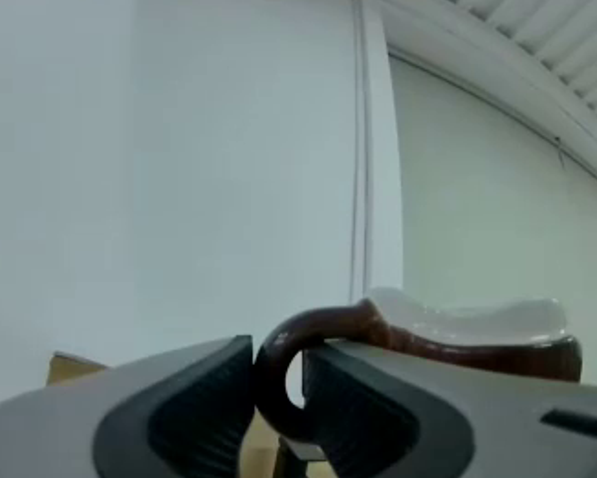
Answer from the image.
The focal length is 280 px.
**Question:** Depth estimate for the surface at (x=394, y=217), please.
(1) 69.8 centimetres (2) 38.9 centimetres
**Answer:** 1

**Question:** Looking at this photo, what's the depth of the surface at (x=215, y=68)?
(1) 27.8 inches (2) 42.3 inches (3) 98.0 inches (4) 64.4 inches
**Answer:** 1

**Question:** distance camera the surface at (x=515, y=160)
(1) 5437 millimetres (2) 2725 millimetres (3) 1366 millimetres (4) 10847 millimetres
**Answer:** 3

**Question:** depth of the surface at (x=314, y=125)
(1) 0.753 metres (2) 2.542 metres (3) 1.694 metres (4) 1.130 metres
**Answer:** 1

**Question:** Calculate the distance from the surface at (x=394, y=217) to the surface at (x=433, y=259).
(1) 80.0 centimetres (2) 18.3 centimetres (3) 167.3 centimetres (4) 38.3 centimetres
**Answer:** 4

